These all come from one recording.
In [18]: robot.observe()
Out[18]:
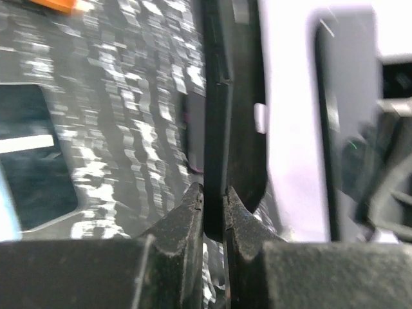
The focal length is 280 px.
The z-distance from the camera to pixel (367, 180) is 18.2 cm.
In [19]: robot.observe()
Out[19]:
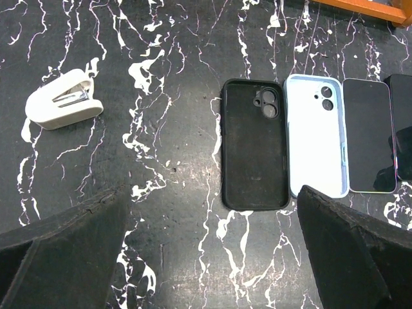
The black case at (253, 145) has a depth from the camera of 32.0 cm.
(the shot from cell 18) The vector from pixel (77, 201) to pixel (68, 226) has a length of 2.8 cm.
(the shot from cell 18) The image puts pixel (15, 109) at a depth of 28.4 cm.
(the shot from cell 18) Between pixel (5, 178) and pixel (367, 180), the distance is 31.0 cm.
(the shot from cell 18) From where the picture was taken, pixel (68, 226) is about 30.9 cm away.
